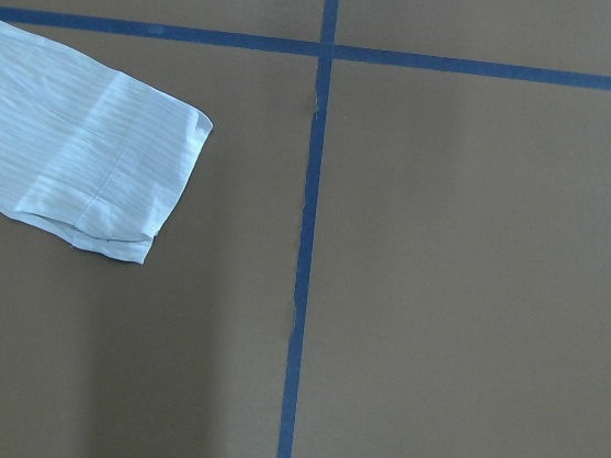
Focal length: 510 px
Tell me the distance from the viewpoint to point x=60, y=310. 35.7 cm
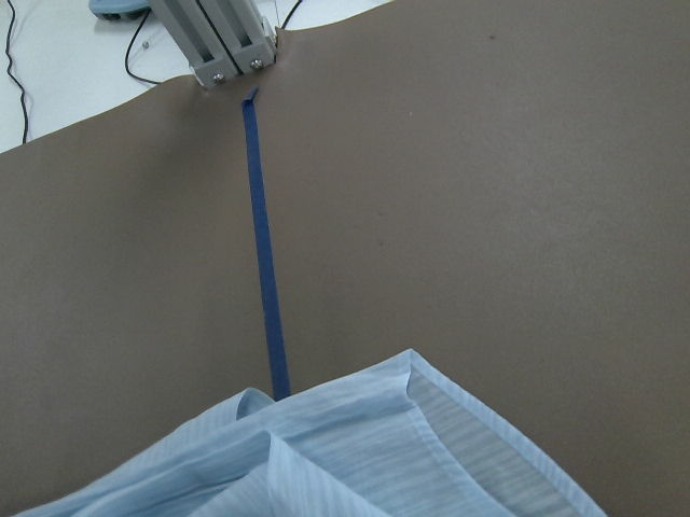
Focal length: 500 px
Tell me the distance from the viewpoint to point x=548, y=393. 23.5 cm
